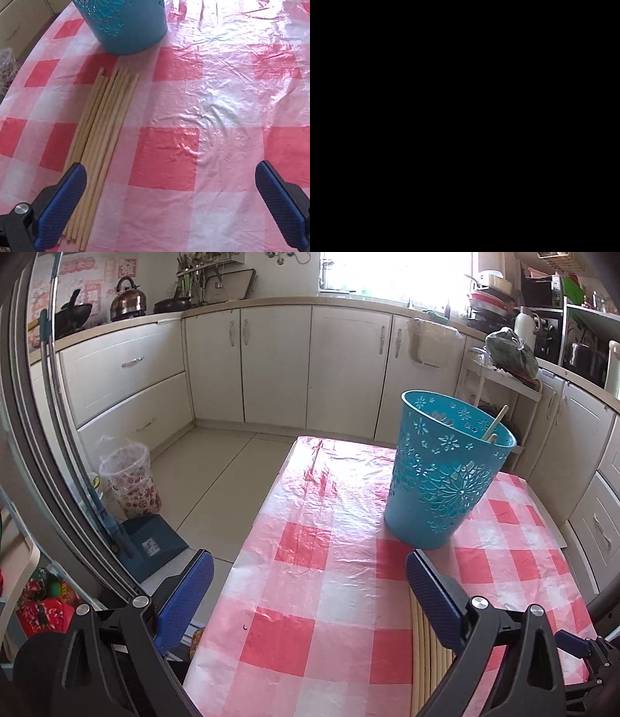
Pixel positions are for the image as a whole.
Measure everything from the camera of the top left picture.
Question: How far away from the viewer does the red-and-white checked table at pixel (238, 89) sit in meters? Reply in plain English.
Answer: The red-and-white checked table at pixel (238, 89) sits about 0.191 meters away.

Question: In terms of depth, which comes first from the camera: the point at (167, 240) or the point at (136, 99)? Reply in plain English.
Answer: Going with the point at (167, 240).

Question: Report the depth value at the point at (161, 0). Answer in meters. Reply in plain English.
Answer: Somewhere near 0.222 meters.

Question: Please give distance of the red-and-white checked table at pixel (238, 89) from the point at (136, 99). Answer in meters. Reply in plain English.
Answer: Estimated: 0.105 meters.

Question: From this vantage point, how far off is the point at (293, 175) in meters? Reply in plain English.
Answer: Estimated at 0.135 meters.

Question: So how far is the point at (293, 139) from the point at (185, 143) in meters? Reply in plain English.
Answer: Roughly 0.095 meters in a straight line.

